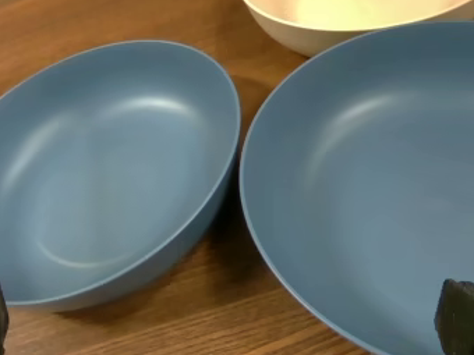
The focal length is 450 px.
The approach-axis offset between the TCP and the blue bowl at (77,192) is 19.3cm.
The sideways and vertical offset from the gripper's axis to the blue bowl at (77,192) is 10.8cm to the left and 9.5cm down.
